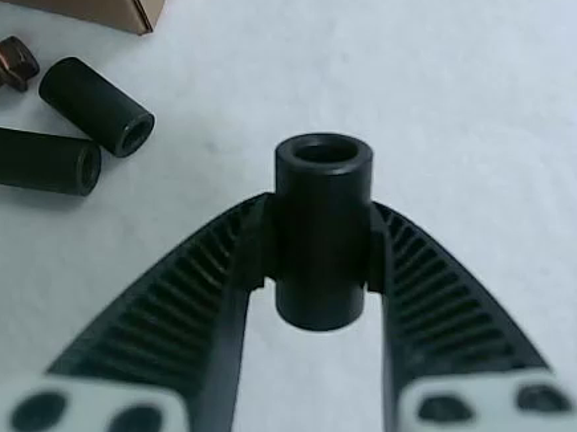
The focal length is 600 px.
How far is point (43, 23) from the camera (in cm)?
22.2
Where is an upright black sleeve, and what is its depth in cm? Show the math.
Pixel: (322, 210)
Edges: (326, 133), (326, 330)
Size in pixels = 330 - 133 = 197 px
True size ≈ 4.3 cm
Depth = focal length × true size / size in pixels = 600 × 4.3 / 197 = 13.1 cm
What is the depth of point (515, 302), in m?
0.192
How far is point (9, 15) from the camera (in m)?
0.223
